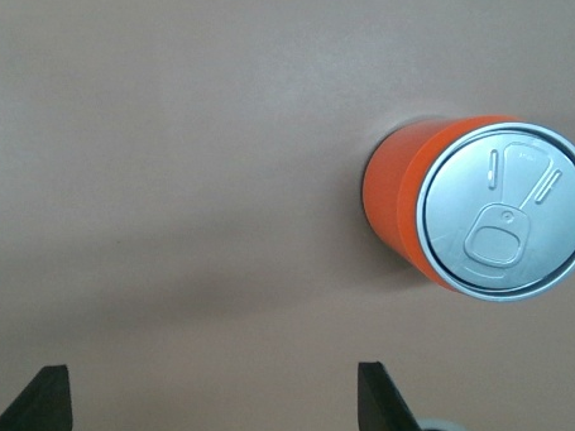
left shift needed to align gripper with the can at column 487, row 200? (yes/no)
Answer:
No.
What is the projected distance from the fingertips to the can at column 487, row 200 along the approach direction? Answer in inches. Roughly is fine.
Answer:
11
